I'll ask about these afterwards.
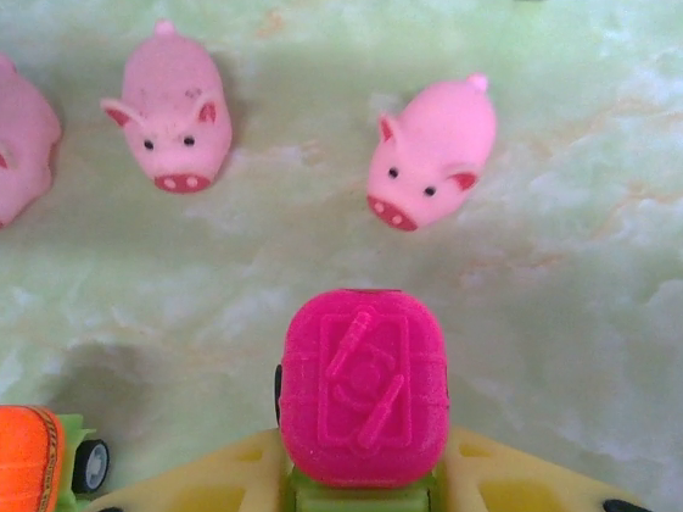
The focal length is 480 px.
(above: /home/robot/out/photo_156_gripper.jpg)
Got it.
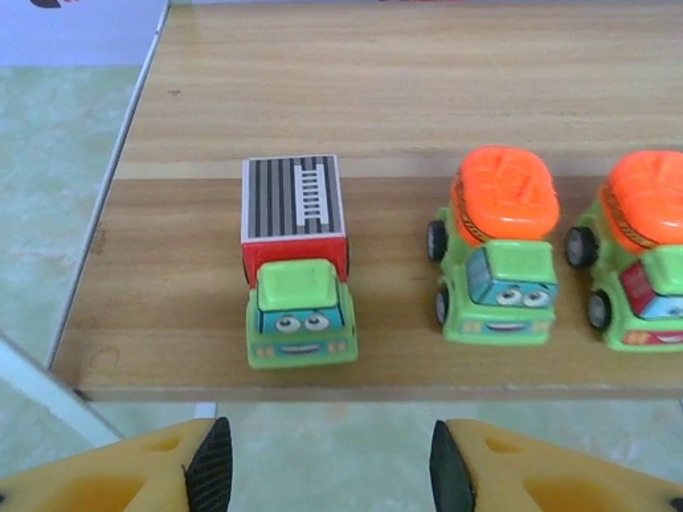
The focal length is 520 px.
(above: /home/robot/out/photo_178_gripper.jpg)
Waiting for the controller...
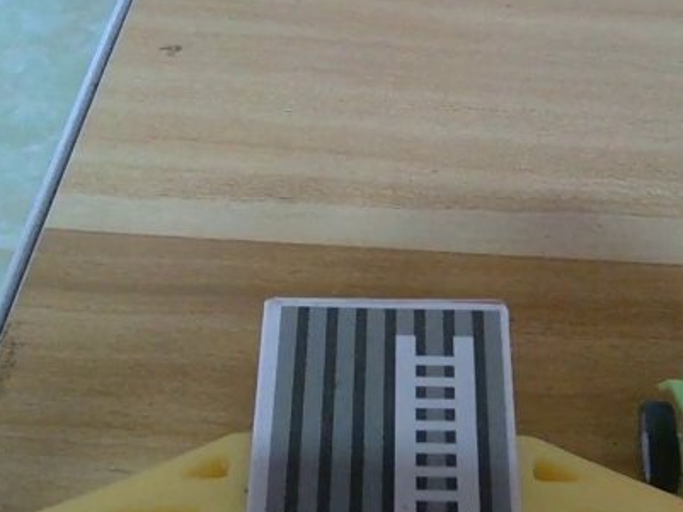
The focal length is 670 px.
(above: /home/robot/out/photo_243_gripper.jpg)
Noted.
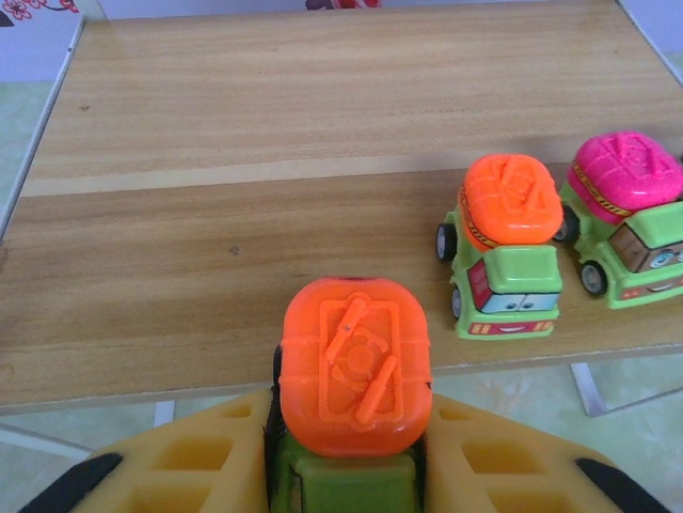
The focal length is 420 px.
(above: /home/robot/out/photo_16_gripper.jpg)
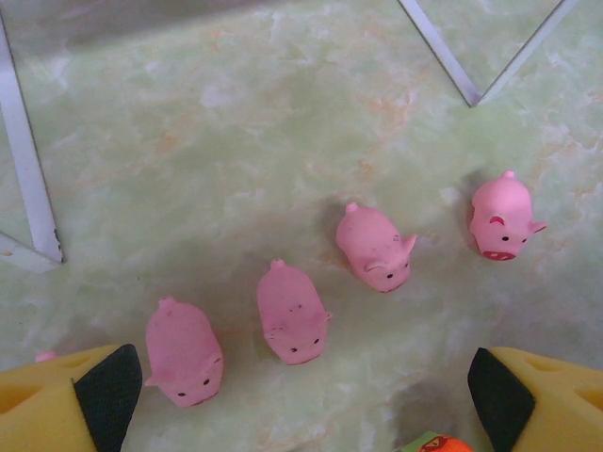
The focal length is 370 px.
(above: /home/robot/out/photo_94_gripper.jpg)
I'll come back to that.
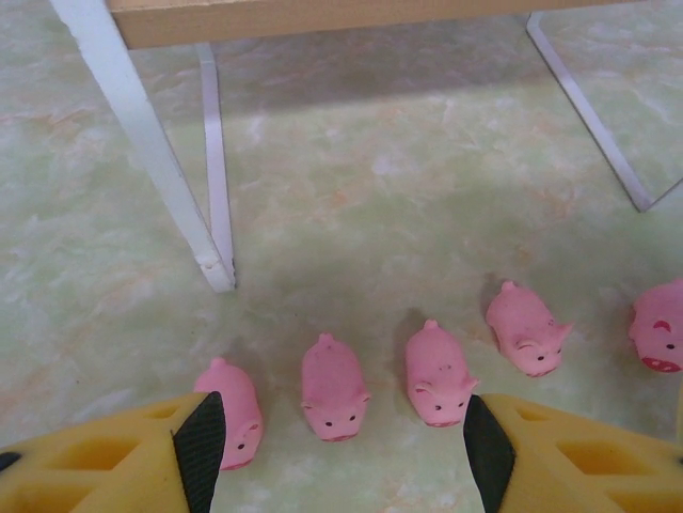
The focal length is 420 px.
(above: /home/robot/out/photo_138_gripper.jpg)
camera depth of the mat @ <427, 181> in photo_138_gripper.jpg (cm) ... 28.7
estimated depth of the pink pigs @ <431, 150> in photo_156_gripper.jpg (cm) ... 13.1
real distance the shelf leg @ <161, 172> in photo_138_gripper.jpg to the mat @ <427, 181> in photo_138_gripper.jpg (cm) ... 18.4
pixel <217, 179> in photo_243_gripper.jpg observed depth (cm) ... 13.5
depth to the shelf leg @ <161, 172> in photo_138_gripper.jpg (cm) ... 15.2
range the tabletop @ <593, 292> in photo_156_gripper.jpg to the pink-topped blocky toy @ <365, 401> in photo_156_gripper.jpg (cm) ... 10.9
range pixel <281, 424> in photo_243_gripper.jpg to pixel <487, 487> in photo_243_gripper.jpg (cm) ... 2.0
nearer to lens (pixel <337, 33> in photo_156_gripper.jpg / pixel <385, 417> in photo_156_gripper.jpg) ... pixel <385, 417> in photo_156_gripper.jpg
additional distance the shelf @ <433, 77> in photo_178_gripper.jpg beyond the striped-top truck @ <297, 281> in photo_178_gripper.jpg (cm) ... 9.2
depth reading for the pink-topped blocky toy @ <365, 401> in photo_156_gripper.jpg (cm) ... 6.6
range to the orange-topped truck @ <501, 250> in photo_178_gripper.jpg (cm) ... 13.4
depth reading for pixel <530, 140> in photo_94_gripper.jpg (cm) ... 25.2
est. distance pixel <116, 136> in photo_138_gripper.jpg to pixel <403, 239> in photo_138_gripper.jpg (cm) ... 21.4
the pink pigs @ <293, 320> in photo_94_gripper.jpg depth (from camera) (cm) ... 17.0
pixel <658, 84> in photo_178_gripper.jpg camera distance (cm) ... 21.9
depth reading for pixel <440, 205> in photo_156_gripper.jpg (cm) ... 13.6
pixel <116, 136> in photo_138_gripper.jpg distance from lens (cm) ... 29.6
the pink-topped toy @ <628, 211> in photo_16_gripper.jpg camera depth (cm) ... 12.4
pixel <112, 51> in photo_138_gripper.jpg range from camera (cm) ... 11.1
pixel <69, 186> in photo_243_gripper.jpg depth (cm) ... 13.7
